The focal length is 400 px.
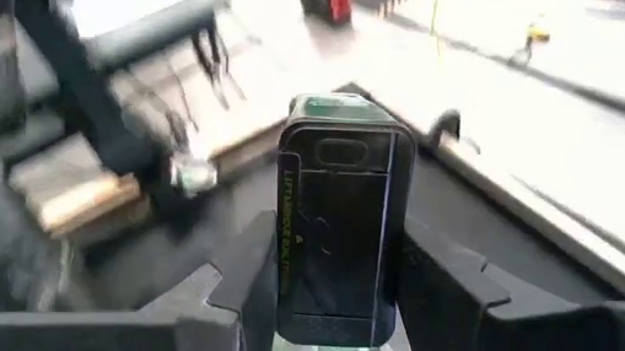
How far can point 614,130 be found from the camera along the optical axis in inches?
66.38

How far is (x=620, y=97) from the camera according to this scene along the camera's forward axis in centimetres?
181.6

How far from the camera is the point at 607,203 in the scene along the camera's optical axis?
1.459 metres

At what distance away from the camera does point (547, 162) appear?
1.648 metres

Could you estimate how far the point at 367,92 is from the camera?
69.5cm

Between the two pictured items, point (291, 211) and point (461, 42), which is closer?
point (291, 211)

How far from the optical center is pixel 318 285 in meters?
0.094

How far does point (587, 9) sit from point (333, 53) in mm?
1529

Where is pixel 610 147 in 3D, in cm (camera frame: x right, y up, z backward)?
(119.0, 11.2, -162.8)

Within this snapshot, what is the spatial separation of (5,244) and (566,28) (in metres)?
2.784

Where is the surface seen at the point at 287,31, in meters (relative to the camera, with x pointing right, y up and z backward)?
(-0.192, 1.113, -3.022)

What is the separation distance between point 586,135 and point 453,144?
1.477 m

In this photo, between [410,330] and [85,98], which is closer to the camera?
[410,330]

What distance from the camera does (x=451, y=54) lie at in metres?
2.355

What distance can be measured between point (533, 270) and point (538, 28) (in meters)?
2.405

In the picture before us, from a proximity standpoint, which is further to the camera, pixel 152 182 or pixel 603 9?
pixel 603 9

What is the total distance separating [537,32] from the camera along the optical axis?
2.326 metres

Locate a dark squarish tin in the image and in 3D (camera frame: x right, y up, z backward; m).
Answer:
[337,227], at (0.005, -0.012, -0.090)
